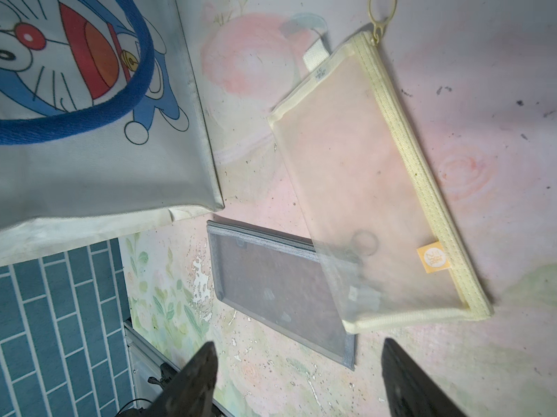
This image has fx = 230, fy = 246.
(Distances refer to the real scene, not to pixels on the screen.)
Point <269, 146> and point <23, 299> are 61 centimeters apart.
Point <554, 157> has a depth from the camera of 13 centimeters.
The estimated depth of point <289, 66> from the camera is 24 centimeters.
